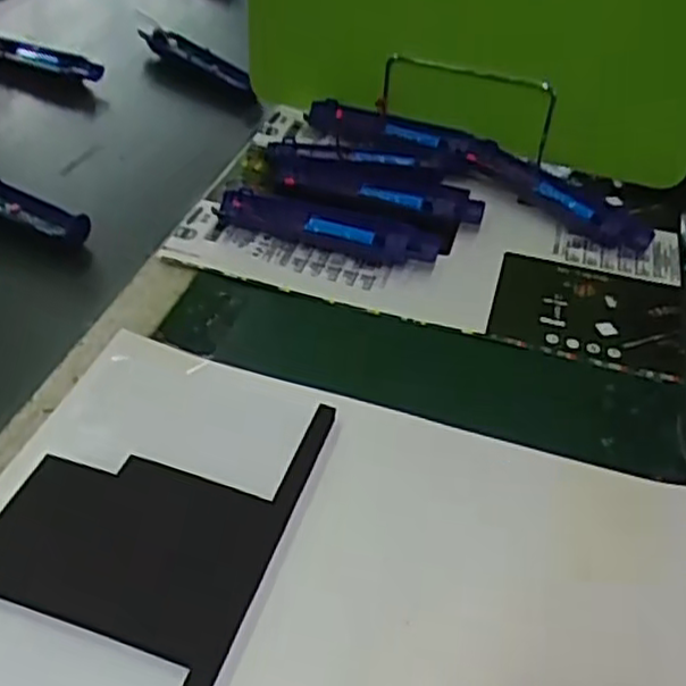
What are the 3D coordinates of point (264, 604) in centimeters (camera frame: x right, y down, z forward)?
(-4.2, 14.0, 42.2)

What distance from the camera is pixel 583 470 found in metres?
0.452

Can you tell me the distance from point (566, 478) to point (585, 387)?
0.257ft

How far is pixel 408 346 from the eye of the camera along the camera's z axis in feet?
1.698

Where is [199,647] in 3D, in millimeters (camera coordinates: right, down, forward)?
(-83, 177, 459)

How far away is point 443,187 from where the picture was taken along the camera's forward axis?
2.202ft

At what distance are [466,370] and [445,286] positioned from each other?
3.58 inches

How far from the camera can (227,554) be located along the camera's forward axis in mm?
455

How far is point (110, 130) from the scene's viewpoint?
78.0cm

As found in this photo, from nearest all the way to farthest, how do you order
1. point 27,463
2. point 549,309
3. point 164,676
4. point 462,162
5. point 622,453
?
point 164,676, point 27,463, point 622,453, point 549,309, point 462,162

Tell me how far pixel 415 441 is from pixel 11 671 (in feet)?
0.779

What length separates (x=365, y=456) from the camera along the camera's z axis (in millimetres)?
456

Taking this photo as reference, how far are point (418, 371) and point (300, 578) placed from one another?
0.144 m

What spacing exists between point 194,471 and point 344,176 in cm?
32.0

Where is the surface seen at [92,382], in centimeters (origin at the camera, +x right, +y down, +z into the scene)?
(-14.9, 2.3, 46.8)

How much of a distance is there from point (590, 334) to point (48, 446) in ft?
1.158

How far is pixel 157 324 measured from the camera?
1.721ft

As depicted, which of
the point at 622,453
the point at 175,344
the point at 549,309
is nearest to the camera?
the point at 622,453

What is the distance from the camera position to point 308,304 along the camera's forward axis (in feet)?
1.783

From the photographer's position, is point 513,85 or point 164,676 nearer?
point 164,676

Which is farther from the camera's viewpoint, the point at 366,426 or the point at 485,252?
the point at 485,252

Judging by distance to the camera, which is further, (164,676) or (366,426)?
(366,426)

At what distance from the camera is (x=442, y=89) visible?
2.433 ft
